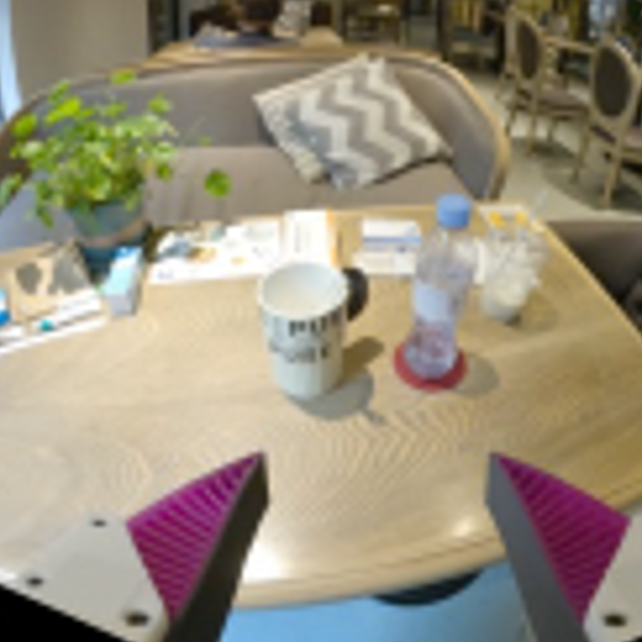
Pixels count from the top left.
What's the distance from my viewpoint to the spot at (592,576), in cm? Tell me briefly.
Estimated at 7.3 cm.

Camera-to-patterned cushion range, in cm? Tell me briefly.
I'd say 134.2 cm.

